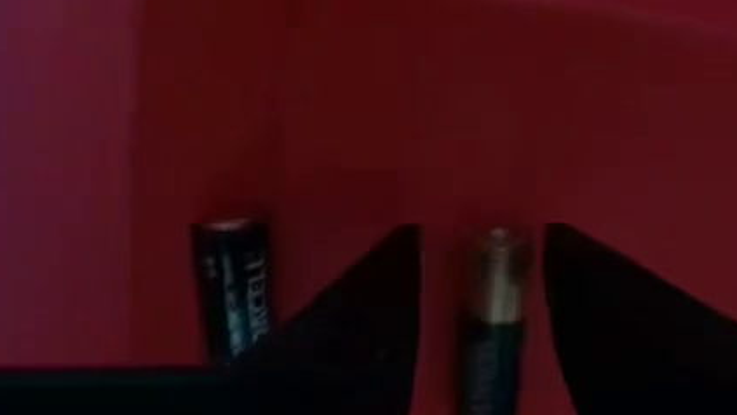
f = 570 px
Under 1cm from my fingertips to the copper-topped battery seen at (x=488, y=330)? no
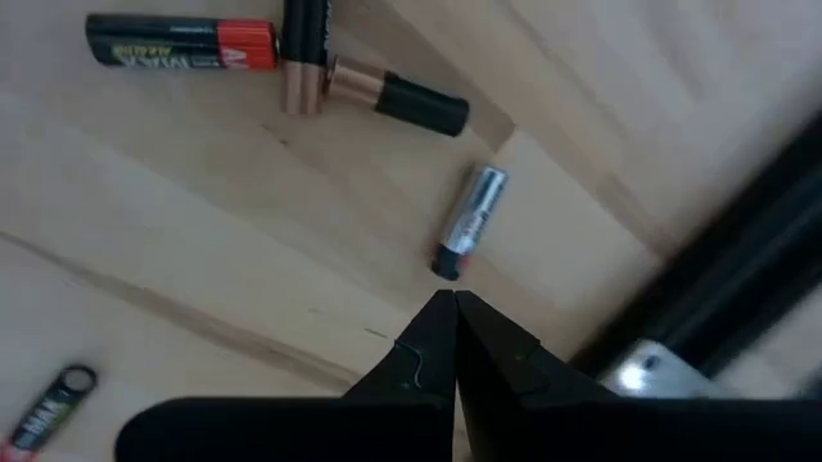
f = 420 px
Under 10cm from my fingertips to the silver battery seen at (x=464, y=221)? yes
